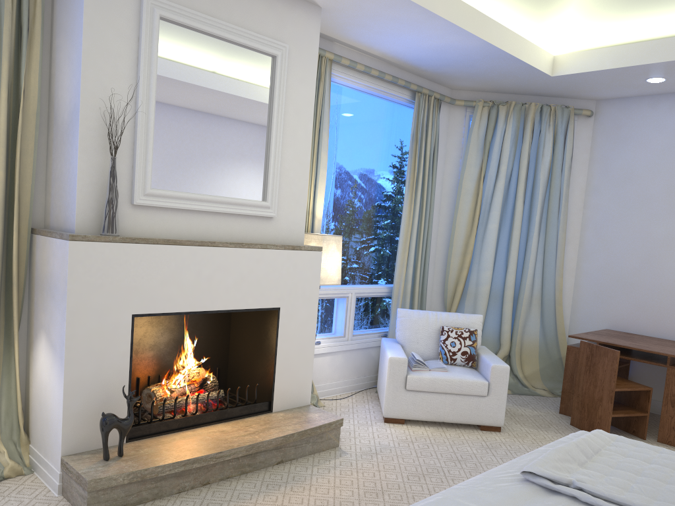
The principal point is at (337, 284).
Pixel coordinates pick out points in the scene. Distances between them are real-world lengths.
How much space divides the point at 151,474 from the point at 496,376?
2.26 m

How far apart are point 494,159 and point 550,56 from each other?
0.92 meters

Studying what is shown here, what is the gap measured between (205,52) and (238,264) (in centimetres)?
106

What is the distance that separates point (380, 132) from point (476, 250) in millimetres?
1329

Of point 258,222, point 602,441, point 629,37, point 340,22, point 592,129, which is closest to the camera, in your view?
point 602,441

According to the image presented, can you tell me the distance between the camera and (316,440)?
322cm

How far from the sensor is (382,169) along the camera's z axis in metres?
4.59

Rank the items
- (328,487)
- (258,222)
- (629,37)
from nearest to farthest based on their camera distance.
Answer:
(328,487)
(258,222)
(629,37)

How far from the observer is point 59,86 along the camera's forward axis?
2.66 m

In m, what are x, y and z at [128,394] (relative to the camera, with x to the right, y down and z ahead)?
(-0.97, 0.51, 2.71)

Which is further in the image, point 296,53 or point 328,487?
point 296,53

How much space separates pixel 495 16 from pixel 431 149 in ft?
3.75

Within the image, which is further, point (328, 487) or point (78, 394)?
point (328, 487)

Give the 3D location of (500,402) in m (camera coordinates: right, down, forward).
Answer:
(1.07, 0.78, 3.82)

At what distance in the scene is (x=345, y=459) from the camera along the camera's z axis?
319 cm

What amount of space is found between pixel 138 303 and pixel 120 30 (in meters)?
1.21

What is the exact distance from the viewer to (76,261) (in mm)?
2466

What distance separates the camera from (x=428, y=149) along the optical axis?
470 cm

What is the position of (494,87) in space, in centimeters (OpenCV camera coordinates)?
(129, -161, 480)

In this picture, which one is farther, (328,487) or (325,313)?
(325,313)

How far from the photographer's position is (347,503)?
2680 mm

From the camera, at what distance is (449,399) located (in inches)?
150

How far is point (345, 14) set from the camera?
11.3 ft
